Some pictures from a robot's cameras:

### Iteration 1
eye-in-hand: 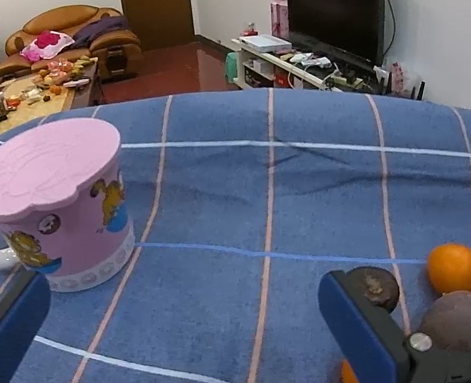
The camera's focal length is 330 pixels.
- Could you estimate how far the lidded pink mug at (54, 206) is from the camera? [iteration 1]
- 0.137 m.
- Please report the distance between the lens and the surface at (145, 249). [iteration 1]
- 0.218 m.

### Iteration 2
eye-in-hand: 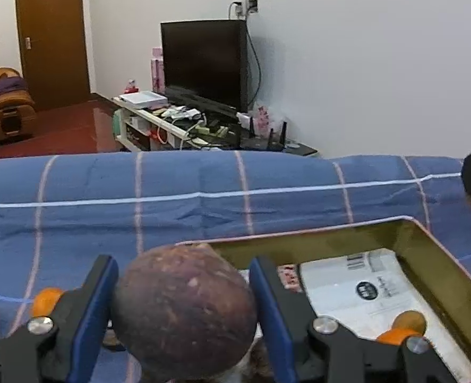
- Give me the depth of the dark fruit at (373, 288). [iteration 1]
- 0.162 m.
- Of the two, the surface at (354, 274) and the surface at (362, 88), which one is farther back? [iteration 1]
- The surface at (362, 88).
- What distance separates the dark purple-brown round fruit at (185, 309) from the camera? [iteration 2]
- 0.084 m.
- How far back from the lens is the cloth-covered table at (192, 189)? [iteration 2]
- 0.265 m.
